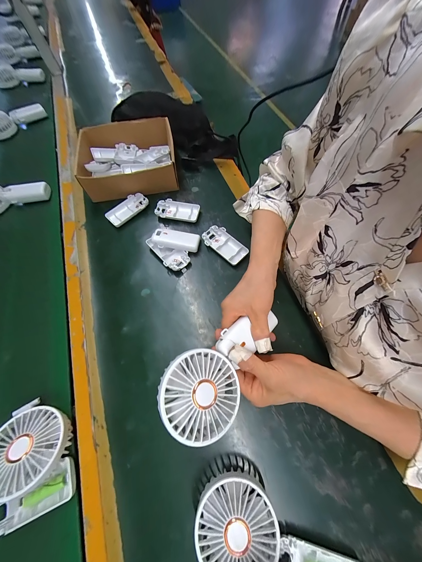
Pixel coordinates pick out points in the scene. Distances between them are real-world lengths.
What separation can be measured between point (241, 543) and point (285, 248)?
0.345 m

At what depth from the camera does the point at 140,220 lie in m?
0.440

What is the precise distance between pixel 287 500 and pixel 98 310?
1.256ft

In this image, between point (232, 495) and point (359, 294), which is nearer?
point (359, 294)

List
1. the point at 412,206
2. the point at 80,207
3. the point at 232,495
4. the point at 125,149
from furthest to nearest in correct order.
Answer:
the point at 125,149 > the point at 80,207 > the point at 232,495 > the point at 412,206

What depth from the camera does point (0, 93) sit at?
794mm

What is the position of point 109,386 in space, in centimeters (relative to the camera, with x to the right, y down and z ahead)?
(-15.4, 15.8, 29.2)

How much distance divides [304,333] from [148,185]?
1.458 feet

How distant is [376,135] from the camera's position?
0.172 meters

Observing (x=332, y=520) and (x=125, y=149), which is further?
(x=125, y=149)

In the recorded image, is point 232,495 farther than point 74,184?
No

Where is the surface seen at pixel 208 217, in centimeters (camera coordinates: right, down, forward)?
(-0.5, -14.1, 43.1)

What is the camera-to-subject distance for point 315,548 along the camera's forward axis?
0.215 meters

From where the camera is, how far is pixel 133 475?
25.4 cm

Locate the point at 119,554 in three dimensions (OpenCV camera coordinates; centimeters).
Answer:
(-10.6, 31.4, 22.3)

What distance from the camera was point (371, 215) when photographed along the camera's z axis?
0.623 feet

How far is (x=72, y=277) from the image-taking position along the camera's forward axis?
1.243ft

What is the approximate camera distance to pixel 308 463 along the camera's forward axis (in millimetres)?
253

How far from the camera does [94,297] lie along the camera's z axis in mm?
352

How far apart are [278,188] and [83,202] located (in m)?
0.445

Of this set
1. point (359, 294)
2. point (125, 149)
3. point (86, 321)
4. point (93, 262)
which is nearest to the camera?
point (359, 294)

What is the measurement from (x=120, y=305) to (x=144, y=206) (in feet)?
0.747

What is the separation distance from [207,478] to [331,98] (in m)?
0.465
